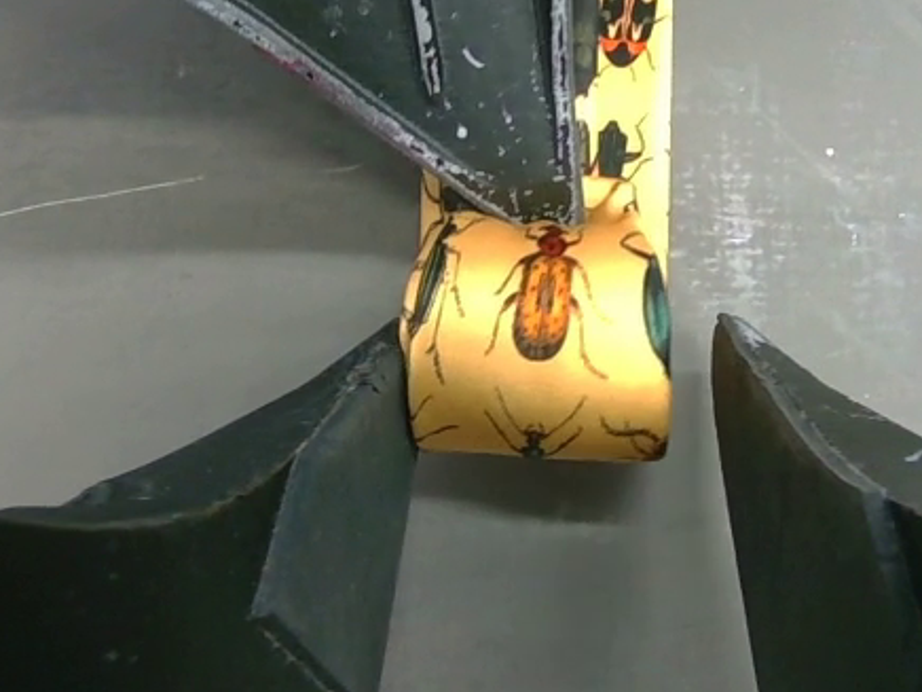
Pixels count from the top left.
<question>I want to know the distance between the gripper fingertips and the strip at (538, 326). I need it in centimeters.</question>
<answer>2.3 cm</answer>
